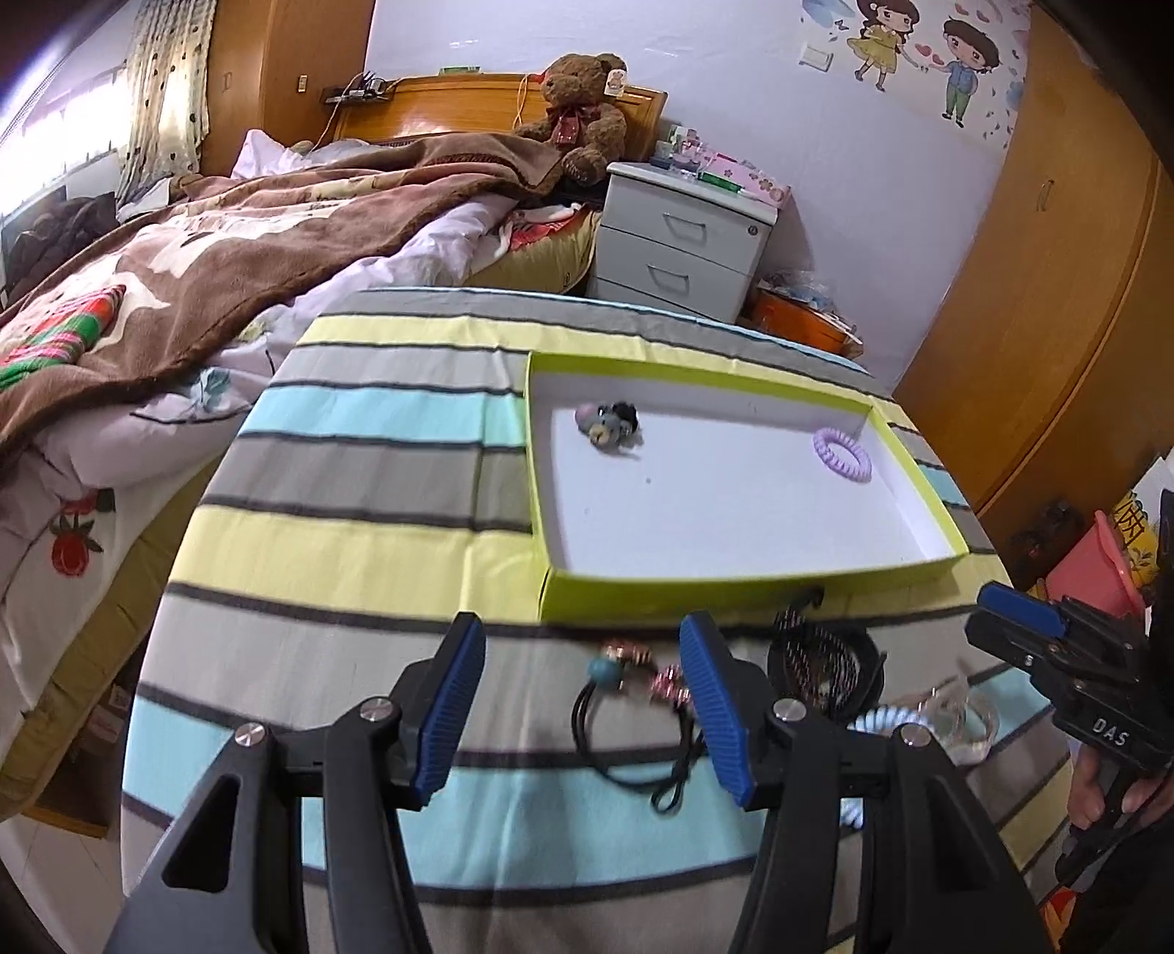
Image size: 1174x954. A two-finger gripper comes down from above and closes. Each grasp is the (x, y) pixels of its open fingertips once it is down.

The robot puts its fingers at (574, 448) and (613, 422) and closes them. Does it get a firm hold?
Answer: Yes

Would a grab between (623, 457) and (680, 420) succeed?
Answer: No

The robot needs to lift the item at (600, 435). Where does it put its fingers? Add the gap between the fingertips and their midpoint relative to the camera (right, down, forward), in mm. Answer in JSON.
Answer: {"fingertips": [[557, 455], [627, 417]], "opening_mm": 59, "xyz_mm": [8, -39, 248]}

